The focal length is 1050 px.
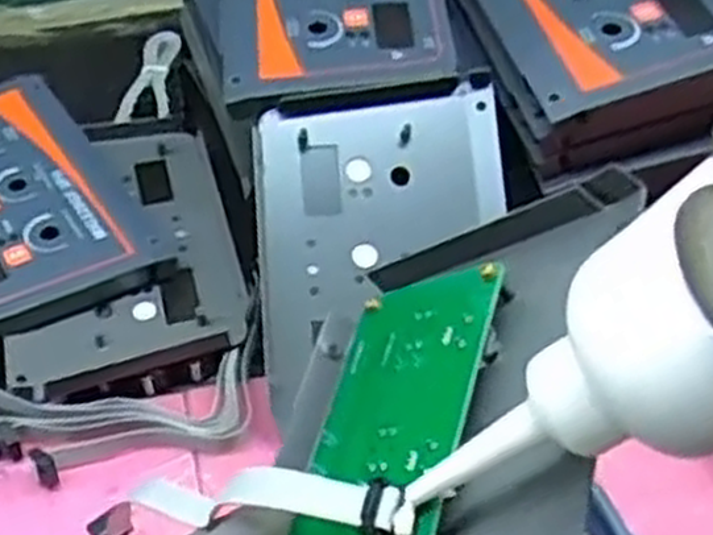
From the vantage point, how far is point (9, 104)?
2.112 ft

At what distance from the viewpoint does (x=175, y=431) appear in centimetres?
51.4

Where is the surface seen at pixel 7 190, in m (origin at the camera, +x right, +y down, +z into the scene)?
(-0.202, -0.045, 0.595)

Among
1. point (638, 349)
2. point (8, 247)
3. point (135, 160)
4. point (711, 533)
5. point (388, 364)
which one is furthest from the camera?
point (135, 160)

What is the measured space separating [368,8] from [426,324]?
0.282m

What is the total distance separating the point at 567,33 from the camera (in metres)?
0.563

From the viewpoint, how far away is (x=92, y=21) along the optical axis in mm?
773

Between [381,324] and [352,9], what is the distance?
0.266 m

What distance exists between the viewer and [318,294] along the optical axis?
53.3 centimetres

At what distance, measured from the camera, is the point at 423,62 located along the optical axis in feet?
1.856

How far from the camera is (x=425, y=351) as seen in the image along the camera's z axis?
356 millimetres

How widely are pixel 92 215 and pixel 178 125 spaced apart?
4.17 inches

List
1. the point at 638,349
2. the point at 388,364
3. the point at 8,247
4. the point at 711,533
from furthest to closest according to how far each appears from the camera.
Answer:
the point at 8,247
the point at 711,533
the point at 388,364
the point at 638,349

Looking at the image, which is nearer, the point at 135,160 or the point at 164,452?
the point at 164,452

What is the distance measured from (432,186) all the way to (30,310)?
22.3cm

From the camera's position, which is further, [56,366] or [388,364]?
[56,366]

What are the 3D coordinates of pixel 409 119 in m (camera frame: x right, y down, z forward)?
(0.028, -0.079, 0.562)

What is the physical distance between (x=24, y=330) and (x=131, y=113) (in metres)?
0.190

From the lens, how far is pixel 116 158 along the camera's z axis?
0.634 m

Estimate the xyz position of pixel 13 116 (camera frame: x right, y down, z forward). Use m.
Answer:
(-0.212, -0.094, 0.636)

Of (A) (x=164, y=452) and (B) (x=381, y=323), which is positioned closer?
(B) (x=381, y=323)

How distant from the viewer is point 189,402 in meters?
0.538

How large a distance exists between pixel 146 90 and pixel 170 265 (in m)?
0.173
